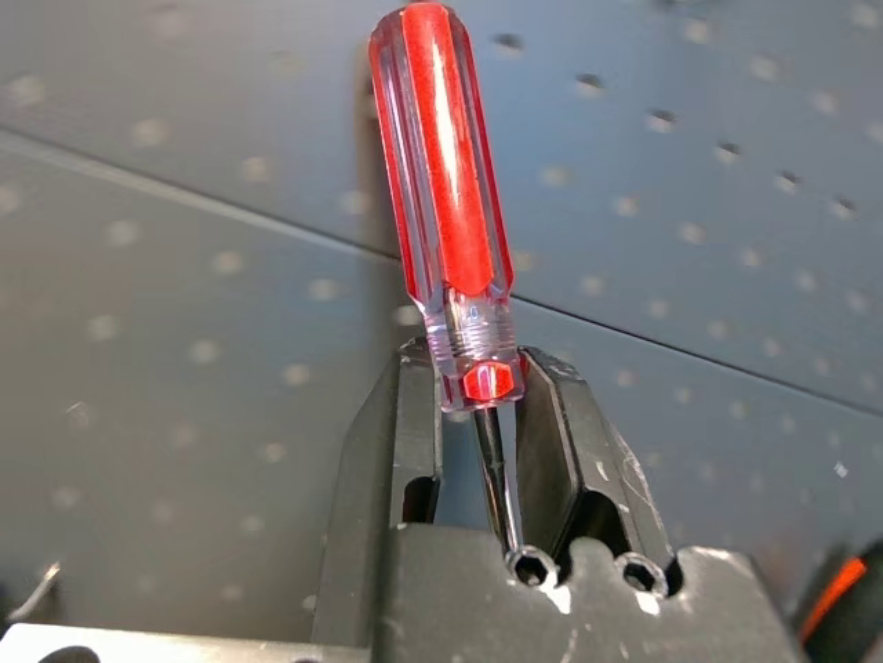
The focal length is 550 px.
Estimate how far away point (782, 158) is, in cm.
17.5
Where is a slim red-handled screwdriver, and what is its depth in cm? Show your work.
Position in the image: (449, 217)
Edge pixels: (407, 287), (511, 268)
Apparent size = √((511 − 407)² + (287 − 268)²) = 106 px
Real size ≈ 2.3 cm
Distance = focal length × real size ÷ apparent size = 550 × 2.3 ÷ 106 = 11.9 cm
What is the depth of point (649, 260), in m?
0.168
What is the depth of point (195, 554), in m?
0.156
